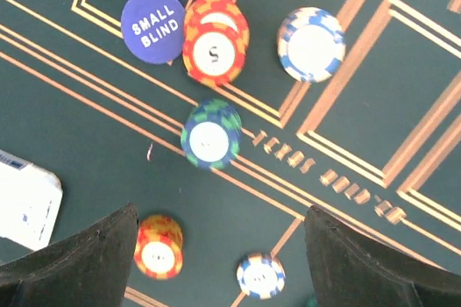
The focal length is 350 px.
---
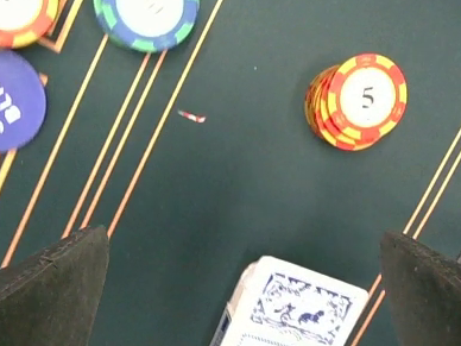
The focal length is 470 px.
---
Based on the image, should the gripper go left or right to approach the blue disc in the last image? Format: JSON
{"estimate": "left"}
